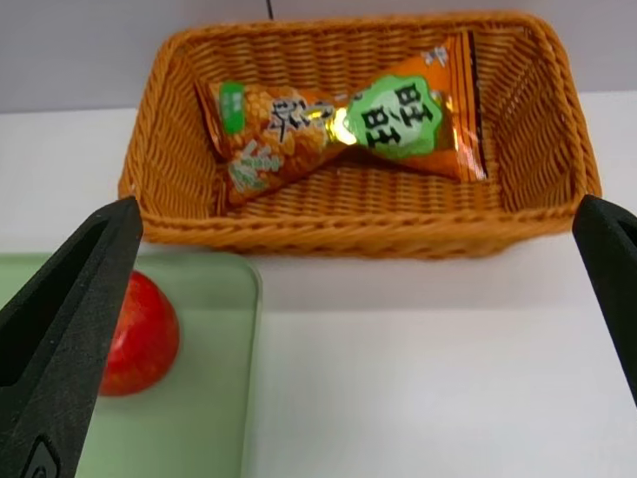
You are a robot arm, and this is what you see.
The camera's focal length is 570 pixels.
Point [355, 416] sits 35.4 centimeters from the camera.
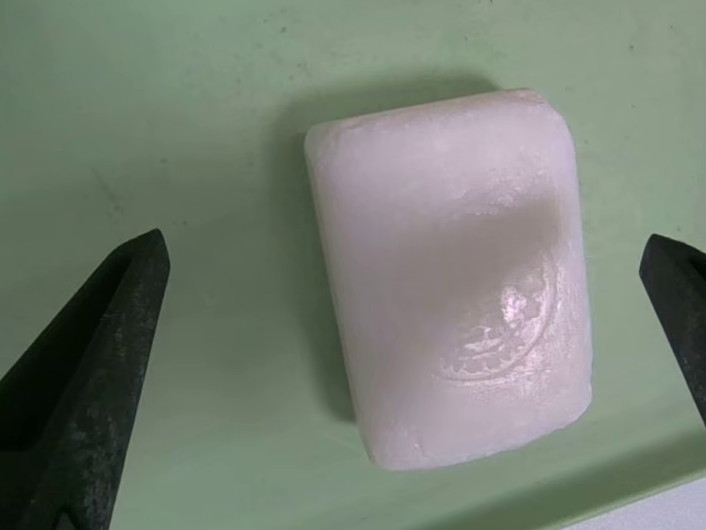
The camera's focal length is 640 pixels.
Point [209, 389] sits 16.9 centimeters from the camera.
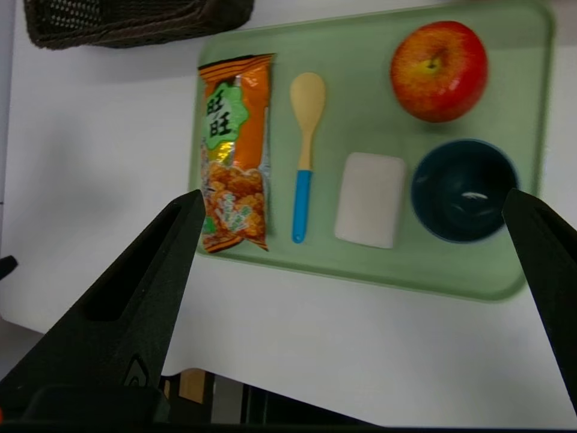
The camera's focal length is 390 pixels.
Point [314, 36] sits 42.3 centimeters from the camera.
